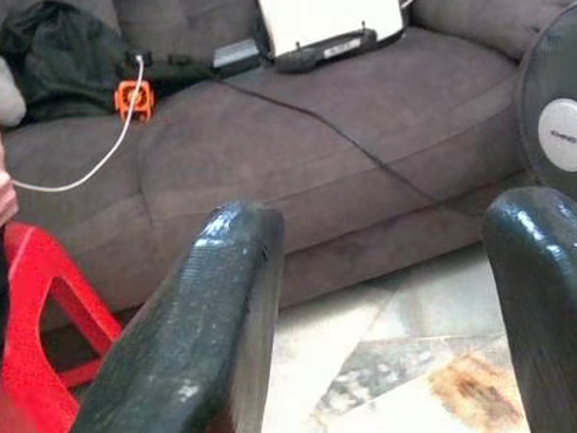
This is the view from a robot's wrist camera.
**Depth to the spot at pixel (300,429), please.**
0.930 metres.

**Depth to the spot at pixel (32,89), please.**
1.153 metres.

**Depth to the spot at pixel (226,137), please.**
0.923 metres.

**Depth to the spot at pixel (344,26), please.**
1.111 metres.

**Depth to the spot at pixel (558,102), please.**
0.719 metres.

**Depth to the spot at pixel (36,124), please.**
1.137 metres.

**How distant is the spot at pixel (36,124) from the spot at pixel (558,102)?**
0.956 metres.

**Between the spot at pixel (344,26) and the spot at pixel (32,89), what's the distance?**
0.637 metres.

